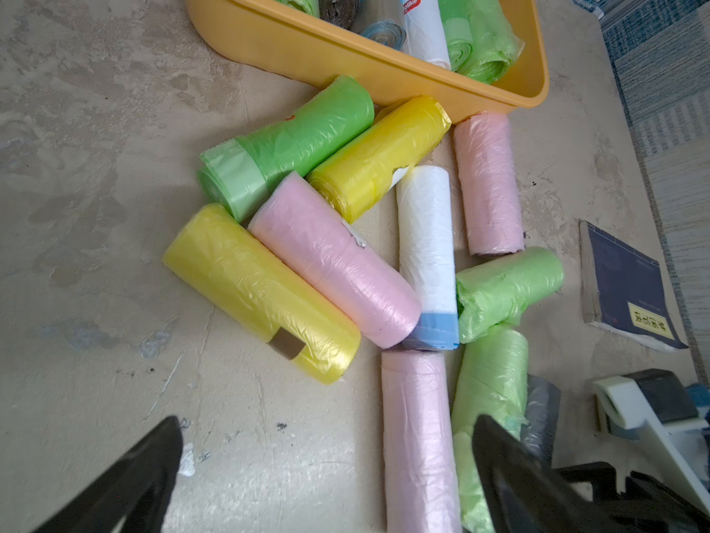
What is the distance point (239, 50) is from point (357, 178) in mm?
126

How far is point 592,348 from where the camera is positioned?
0.396 m

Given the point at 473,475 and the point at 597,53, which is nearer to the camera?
the point at 473,475

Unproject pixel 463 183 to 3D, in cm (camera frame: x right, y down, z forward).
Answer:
(11.0, -8.1, 31.7)

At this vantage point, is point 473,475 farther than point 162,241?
Yes

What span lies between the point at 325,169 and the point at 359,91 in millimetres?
70

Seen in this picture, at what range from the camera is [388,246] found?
10.80 inches

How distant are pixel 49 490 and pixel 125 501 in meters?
0.146

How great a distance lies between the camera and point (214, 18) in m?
0.185

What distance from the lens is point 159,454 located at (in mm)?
78

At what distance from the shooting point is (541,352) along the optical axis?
35.0cm

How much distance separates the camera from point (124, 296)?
17.1 centimetres

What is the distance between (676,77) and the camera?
0.558 meters

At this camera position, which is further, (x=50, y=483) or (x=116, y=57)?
(x=116, y=57)

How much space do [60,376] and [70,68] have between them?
17.9cm

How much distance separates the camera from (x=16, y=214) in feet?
0.493

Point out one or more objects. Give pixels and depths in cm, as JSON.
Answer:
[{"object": "yellow roll", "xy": [262, 295], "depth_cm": 17.0}]

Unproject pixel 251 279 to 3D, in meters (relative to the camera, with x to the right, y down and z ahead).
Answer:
(-0.061, 0.007, 0.168)
